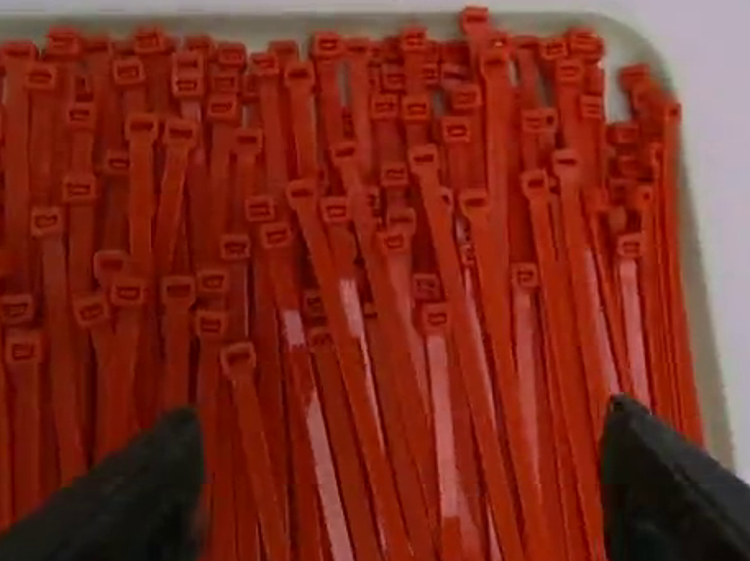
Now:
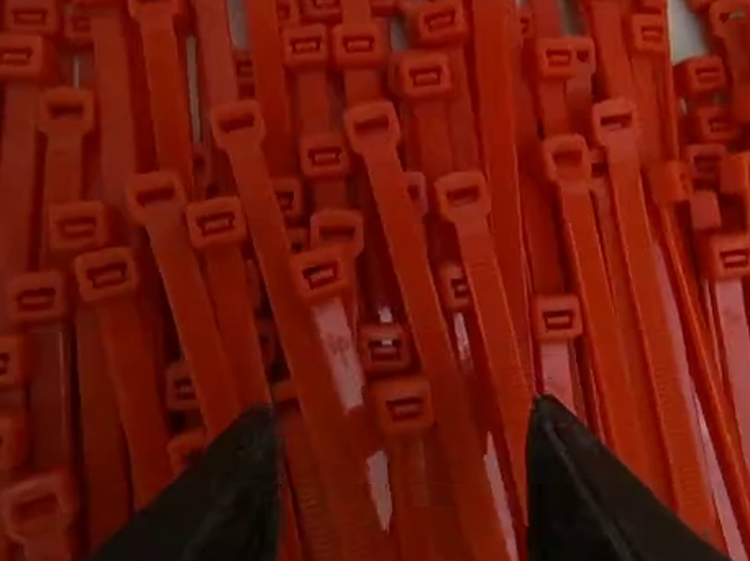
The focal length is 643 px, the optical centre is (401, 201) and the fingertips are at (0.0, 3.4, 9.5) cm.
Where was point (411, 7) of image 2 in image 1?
[448, 86]
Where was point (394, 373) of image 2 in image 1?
[431, 300]
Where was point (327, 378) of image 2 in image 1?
[394, 301]
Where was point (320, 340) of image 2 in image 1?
[391, 280]
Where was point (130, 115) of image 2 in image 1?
[282, 145]
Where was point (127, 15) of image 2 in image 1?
[282, 85]
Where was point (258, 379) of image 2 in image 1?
[355, 301]
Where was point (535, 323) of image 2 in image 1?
[512, 277]
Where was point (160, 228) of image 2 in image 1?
[303, 212]
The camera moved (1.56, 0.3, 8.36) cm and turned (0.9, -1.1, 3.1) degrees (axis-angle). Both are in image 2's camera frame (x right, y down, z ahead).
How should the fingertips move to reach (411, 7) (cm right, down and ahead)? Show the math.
Match in image 1: (448, 86)
Lens distortion: small
With the camera's turn undone = (448, 86) rotated by (-0.9, 1.1, -3.1) degrees = (454, 94)
Shift in y = 94 - 7 = 87 px
Pixels from centre = 94 - 201 = -107 px
Depth = (focal length · move down - pixels from centre · move ahead) / shift = (643 · 0.3 - (-107) · 8.36) / 87 = (192.9 - (-894.52)) / 87 = 1087.42 / 87 = 12.5 cm
Right of the camera = (x - centre x) · depth / focal length = (411 - 401) · 12.5 / 643 = 0.2 cm
Down from the camera = (y - centre y) · depth / focal length = (7 - 201) · 12.5 / 643 = -3.8 cm
From the fingertips = (right, down, depth) - fingertips = (0.2, -3.8, 12.5) - (0.0, 3.4, 9.5) = (0.2, -7.2, 3.0) cm
Would closing now pinch that exact spot? no
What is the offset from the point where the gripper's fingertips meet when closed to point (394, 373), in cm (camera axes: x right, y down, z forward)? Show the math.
Match in image 1: (431, 300)
Lens distortion: small
With the camera's turn undone = (431, 300) rotated by (-0.9, 1.1, -3.1) degrees = (449, 308)
Shift in y = 308 - 373 = -65 px
Pixels from centre = 308 - 201 = 107 px
Depth = (focal length · move down - pixels from centre · move ahead) / shift = (643 · 0.3 - 107 · 8.36) / (-65) = (192.9 - 894.52) / (-65) = -701.62 / (-65) = 10.8 cm
Right of the camera = (x - centre x) · depth / focal length = (394 - 401) · 10.8 / 643 = -0.1 cm
Down from the camera = (y - centre y) · depth / focal length = (373 - 201) · 10.8 / 643 = 2.9 cm
From the fingertips = (right, down, depth) - fingertips = (-0.1, 2.9, 10.8) - (0.0, 3.4, 9.5) = (-0.1, -0.5, 1.3) cm
Would closing now pinch that exact spot? maybe
